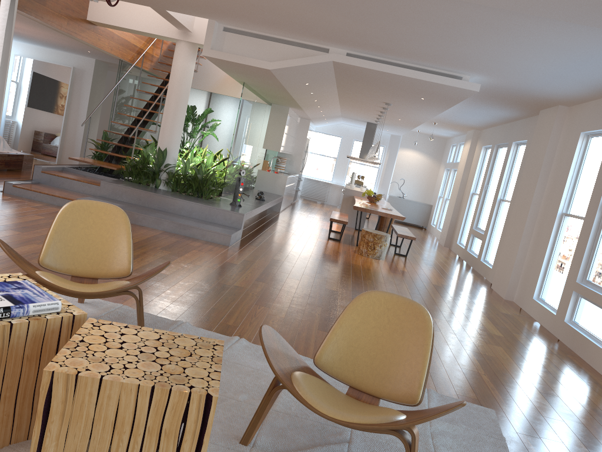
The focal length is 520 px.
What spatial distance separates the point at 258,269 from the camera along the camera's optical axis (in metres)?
5.78

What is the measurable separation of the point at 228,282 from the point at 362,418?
122 inches

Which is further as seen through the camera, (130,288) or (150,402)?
(130,288)

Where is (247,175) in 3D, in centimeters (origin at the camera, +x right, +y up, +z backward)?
(-108, 101, -1044)

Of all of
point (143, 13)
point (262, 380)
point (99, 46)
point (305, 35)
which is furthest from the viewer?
point (99, 46)

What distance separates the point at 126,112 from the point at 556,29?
315 inches

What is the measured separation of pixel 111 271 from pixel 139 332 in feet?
4.66

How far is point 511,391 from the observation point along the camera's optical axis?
3.79m

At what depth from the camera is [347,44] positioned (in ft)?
20.1

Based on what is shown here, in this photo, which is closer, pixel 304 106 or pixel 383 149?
pixel 304 106

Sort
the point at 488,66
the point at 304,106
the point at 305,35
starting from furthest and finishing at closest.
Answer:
the point at 304,106, the point at 305,35, the point at 488,66

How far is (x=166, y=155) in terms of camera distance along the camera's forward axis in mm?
7816

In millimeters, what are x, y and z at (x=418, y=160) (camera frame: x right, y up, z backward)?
(3506, 1959, -15585)

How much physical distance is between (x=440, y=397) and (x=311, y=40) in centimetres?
455

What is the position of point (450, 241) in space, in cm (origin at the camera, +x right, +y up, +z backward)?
(341, -34, -1190)

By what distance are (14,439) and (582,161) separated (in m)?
6.46

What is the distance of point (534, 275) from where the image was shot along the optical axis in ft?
22.1

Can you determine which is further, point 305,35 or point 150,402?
point 305,35

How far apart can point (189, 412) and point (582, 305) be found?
5065 millimetres

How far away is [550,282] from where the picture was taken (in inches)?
252

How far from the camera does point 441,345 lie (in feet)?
14.8

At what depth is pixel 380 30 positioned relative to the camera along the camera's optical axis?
206 inches

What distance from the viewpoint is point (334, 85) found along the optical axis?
8273 millimetres
